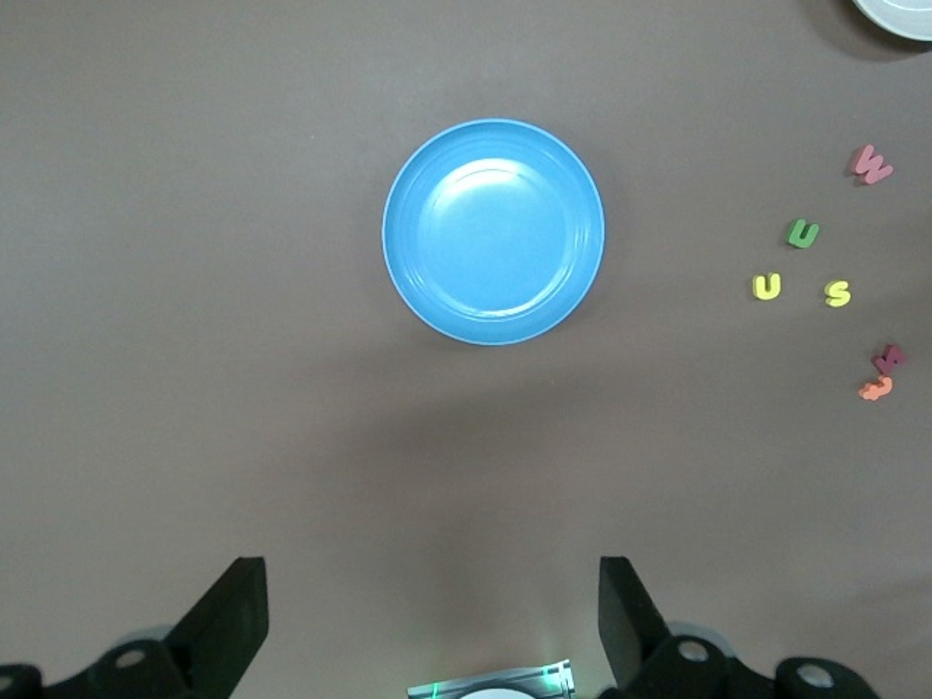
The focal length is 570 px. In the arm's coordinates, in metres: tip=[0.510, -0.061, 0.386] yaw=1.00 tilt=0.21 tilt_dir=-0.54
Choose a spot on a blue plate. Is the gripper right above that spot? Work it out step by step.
Blue plate: pixel (492, 226)
Where the gripper would land: (455, 303)
Error right in the image ≈ 0.036 m
Error up in the image ≈ 0.070 m
Image right, in the arm's axes = (cos(yaw), sin(yaw)) = (cos(1.00), sin(1.00)) = (0.540, 0.841)
Image up, in the arm's axes = (-sin(yaw), cos(yaw)) = (-0.841, 0.540)
Move = error right × image right + error up × image up = 0.036 × (0.540, 0.841) + 0.070 × (-0.841, 0.540) = (-0.039, 0.068) m
Goal = tip + move = (0.510, -0.061) + (-0.039, 0.068) = (0.471, 0.007) m
Distance to move = √((-0.039)² + 0.068²) = 0.078 m
Lined up (within 0.02 m)? 0.078 ≥ 0.02, so no
